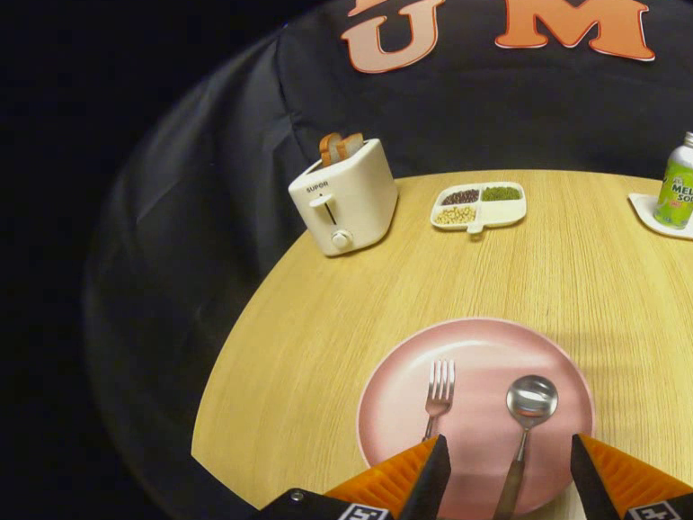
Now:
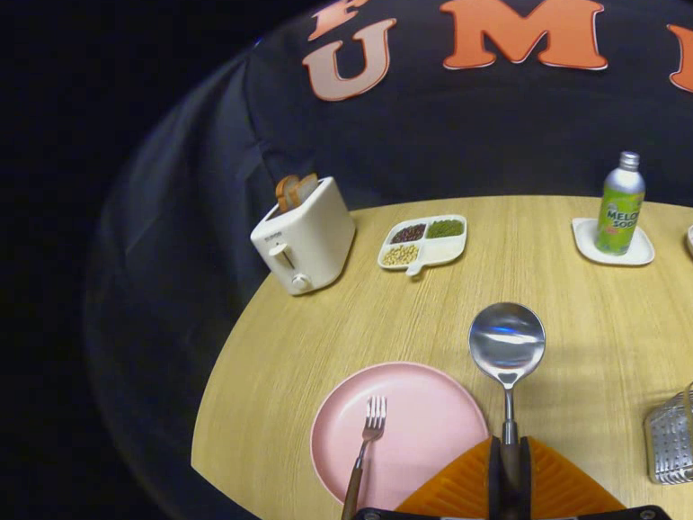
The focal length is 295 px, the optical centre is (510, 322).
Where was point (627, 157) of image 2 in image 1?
[692, 136]
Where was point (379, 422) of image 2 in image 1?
[447, 391]
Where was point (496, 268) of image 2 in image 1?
[561, 232]
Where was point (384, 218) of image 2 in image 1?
[428, 184]
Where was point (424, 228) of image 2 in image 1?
[477, 192]
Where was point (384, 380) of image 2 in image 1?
[451, 340]
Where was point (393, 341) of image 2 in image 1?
[456, 300]
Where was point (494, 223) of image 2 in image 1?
[550, 193]
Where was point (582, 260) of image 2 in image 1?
[646, 231]
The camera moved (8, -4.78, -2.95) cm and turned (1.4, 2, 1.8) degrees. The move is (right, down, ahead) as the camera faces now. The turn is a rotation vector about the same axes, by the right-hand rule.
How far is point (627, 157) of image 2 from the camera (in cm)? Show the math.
Same point in image 1: (692, 136)
Lens distortion: too large to triangulate
Depth by eye ≈ 31.5 cm
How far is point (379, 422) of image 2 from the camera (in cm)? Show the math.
Same point in image 1: (447, 391)
Lens distortion: too large to triangulate
Depth by eye ≈ 28.9 cm
